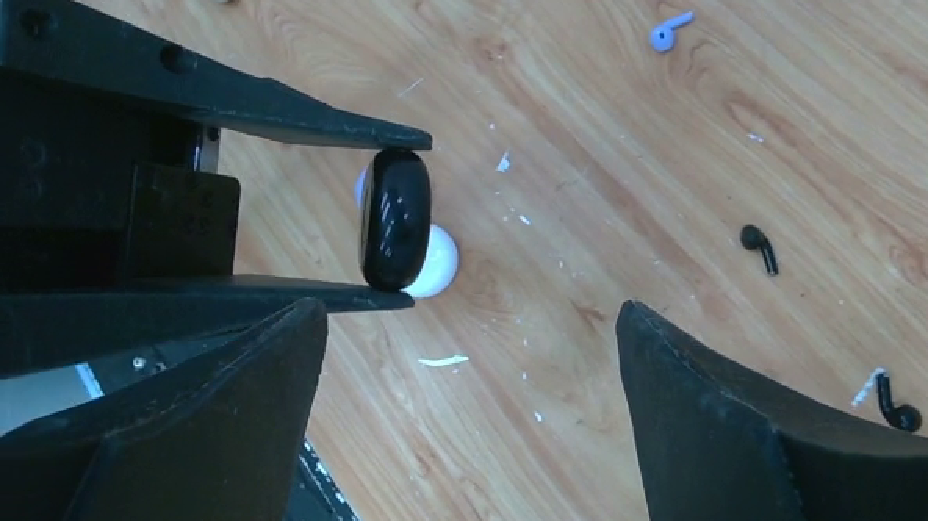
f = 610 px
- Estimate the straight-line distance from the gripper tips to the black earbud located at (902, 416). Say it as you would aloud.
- Two hundred ninety millimetres
